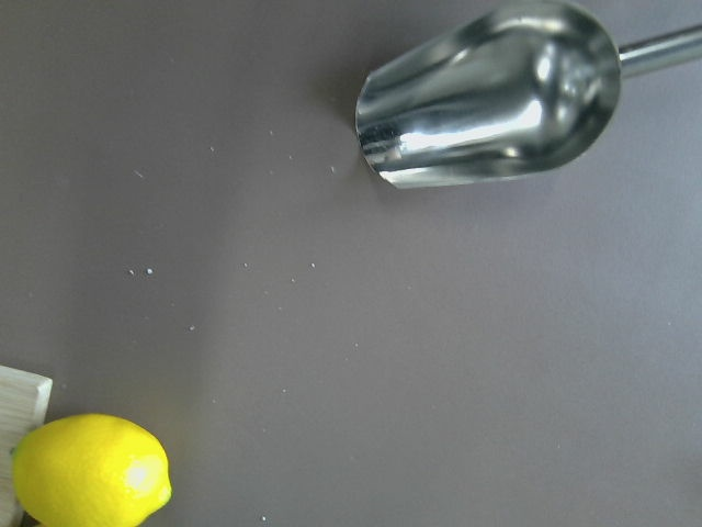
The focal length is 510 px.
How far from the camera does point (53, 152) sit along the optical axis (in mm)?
306

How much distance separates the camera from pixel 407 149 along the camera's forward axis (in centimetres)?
31.1

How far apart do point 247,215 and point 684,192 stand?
29.4cm

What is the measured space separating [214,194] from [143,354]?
0.113 meters

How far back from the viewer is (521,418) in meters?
0.358

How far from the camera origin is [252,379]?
0.337 m

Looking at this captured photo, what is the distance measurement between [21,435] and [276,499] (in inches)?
6.58

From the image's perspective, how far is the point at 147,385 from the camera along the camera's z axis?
1.088 feet

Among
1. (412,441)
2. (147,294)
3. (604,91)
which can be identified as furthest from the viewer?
(412,441)

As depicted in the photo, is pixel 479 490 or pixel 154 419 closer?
pixel 154 419

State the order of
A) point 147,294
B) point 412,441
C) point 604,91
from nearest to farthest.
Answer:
point 604,91 → point 147,294 → point 412,441

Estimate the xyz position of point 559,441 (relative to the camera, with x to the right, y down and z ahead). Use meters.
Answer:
(0.148, 0.129, 0.362)

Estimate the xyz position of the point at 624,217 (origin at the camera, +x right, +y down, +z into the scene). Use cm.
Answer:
(18.4, -3.0, 34.3)

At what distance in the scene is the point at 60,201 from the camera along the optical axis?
12.24 inches

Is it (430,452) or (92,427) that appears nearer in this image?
(92,427)

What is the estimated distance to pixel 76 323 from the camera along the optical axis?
32.2cm

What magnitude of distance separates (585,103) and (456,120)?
7.5 centimetres

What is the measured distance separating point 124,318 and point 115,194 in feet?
0.258

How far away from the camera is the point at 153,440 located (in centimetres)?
30.9

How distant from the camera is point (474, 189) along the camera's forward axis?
33.2 cm

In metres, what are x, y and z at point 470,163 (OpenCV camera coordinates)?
(0.072, -0.060, 0.309)

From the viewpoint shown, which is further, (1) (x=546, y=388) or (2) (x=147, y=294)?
(1) (x=546, y=388)

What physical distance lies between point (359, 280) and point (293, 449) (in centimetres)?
12.5
